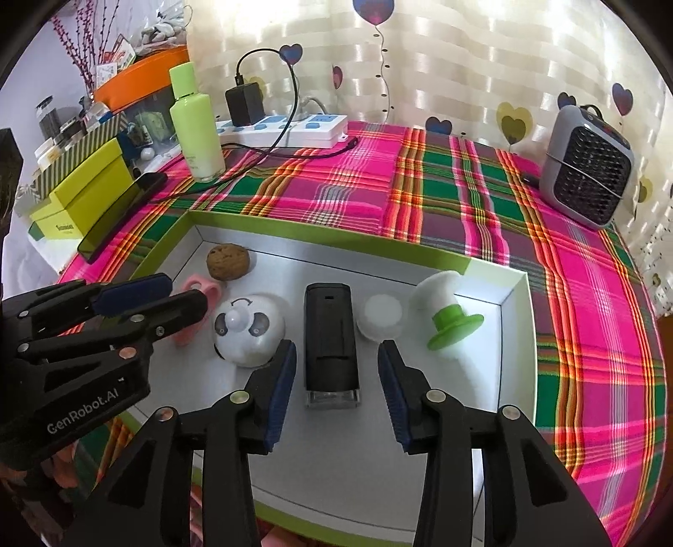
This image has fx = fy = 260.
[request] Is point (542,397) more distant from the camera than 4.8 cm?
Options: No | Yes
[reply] Yes
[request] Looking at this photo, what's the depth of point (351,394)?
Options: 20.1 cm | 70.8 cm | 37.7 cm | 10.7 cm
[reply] 10.7 cm
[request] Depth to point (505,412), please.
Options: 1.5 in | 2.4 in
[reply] 2.4 in
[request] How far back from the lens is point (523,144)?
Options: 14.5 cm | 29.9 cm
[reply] 29.9 cm
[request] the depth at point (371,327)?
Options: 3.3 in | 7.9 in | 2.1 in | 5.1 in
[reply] 5.1 in
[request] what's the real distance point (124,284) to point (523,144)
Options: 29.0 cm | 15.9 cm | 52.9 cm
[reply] 52.9 cm
